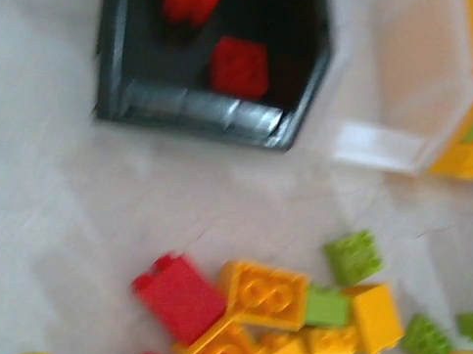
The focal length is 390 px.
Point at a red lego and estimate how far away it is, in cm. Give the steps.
Position in the image: (176, 293)
Edge pixels: (153, 266), (209, 327)
Apparent size = sqrt((209 - 153)^2 + (327 - 266)^2) = 83 px
Real size: about 4.5 cm
Distance from the camera = focal length * real size / apparent size = 390 * 4.5 / 83 = 21.1 cm
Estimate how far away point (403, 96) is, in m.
0.309
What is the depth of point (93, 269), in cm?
21.4
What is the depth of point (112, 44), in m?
0.177
